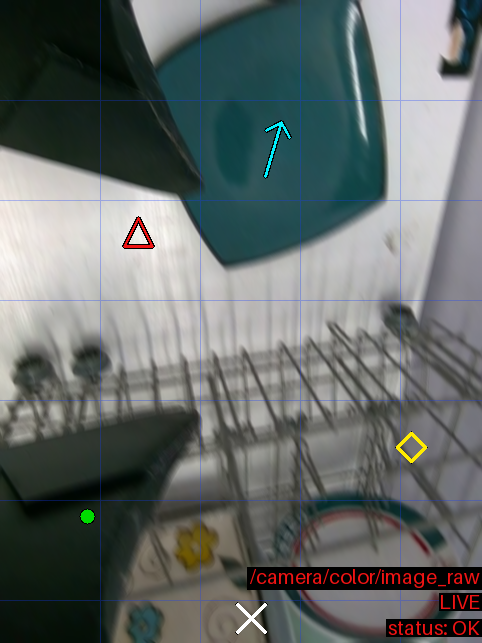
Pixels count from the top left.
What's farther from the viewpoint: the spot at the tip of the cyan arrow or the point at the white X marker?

the point at the white X marker

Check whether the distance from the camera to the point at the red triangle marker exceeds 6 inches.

yes

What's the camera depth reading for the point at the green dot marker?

approx. 2.7 inches

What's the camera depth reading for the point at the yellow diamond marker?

approx. 20.3 inches

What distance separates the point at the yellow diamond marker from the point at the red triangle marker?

approx. 17.2 inches

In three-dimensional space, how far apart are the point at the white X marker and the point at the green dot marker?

approx. 17.4 inches

